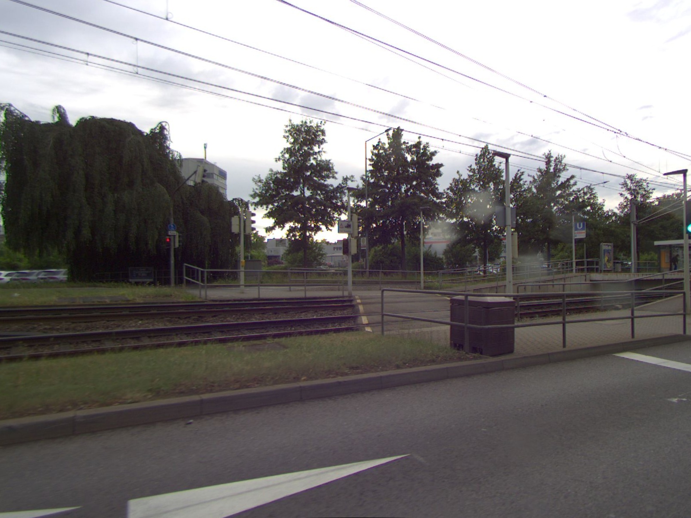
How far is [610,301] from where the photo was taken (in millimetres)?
15671

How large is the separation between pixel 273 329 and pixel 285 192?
21.5 meters

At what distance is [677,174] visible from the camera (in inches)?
483

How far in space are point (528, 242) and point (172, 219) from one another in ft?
127

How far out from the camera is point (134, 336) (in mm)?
8370

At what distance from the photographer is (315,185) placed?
30624 mm

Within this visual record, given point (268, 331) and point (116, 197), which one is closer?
point (268, 331)

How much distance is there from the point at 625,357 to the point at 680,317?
20.2 ft

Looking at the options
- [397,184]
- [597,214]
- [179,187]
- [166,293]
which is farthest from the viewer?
[597,214]

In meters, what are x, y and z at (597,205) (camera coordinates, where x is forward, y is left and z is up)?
(55.82, -33.92, 6.87)

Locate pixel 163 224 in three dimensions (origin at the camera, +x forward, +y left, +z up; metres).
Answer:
(26.78, 11.26, 2.04)

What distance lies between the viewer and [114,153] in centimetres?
2577

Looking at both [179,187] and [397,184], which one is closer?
[179,187]

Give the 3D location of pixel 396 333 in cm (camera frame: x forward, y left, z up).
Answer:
(743, -90, -125)

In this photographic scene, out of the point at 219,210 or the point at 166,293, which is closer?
the point at 166,293

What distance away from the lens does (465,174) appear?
43.1 m

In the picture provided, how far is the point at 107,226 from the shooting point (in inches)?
936

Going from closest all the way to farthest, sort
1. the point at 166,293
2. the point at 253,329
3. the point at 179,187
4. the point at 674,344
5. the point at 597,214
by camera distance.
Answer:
1. the point at 674,344
2. the point at 253,329
3. the point at 166,293
4. the point at 179,187
5. the point at 597,214

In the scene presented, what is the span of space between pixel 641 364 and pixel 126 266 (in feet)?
99.1

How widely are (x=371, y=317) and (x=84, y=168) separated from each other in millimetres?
21756

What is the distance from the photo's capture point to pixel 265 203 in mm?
28820

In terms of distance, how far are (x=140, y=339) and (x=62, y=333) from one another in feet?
4.20

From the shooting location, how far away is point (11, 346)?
24.6 feet
